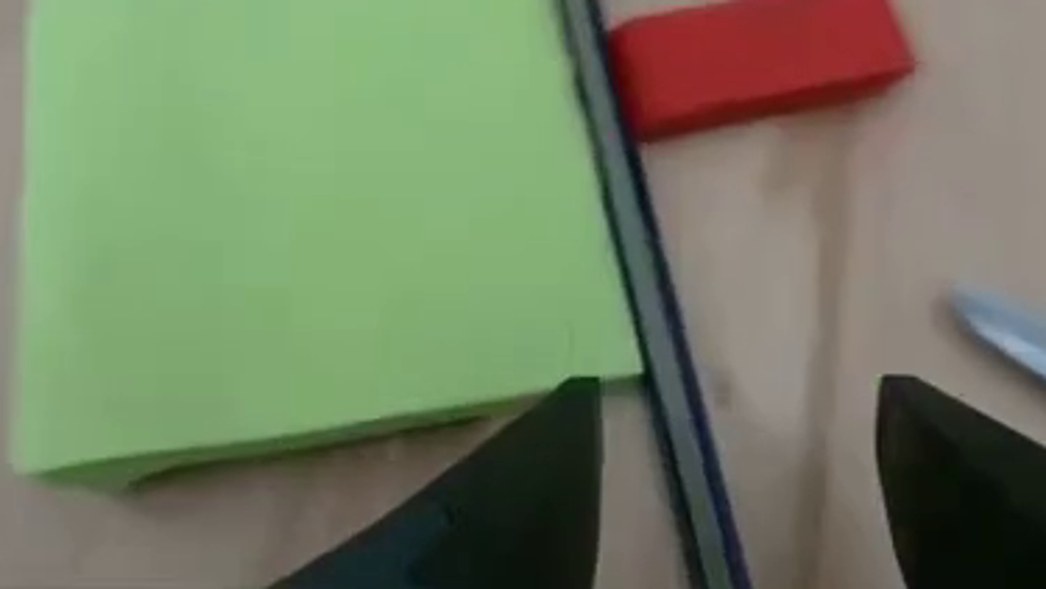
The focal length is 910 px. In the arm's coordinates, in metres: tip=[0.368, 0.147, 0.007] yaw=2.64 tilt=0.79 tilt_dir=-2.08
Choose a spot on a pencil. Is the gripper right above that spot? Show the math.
Pencil: pixel (645, 294)
Spot straight below the gripper: (726, 441)
Gap right in the image ≈ -0.011 m
Gap up in the image ≈ 0.020 m
Image right, in the arm's axes = (cos(yaw), sin(yaw)) = (cos(2.64), sin(2.64)) = (-0.877, 0.481)
Image up, in the arm's axes = (-sin(yaw), cos(yaw)) = (-0.481, -0.877)
Move = gap right × image right + gap up × image up = -0.011 × (-0.877, 0.481) + 0.020 × (-0.481, -0.877) = (0.000, -0.023) m
Goal = tip + move = (0.368, 0.147) + (0.000, -0.023) = (0.368, 0.124) m
Distance to move = √(0.000² + (-0.023)²) = 0.023 m
Lined up (within 0.02 m)? 0.023 ≥ 0.02, so no
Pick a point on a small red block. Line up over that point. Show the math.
Small red block: pixel (762, 51)
Spot straight below the gripper: (726, 441)
Gap right in the image ≈ 0.008 m
Gap up in the image ≈ 0.061 m
Image right, in the arm's axes = (cos(yaw), sin(yaw)) = (cos(2.64), sin(2.64)) = (-0.877, 0.481)
Image up, in the arm's axes = (-sin(yaw), cos(yaw)) = (-0.481, -0.877)
Move = gap right × image right + gap up × image up = 0.008 × (-0.877, 0.481) + 0.061 × (-0.481, -0.877) = (-0.036, -0.050) m
Goal = tip + move = (0.368, 0.147) + (-0.036, -0.050) = (0.332, 0.097) m
Distance to move = √((-0.036)² + (-0.050)²) = 0.062 m
Lined up before the move (within 0.02 m)? 0.062 ≥ 0.02, so no
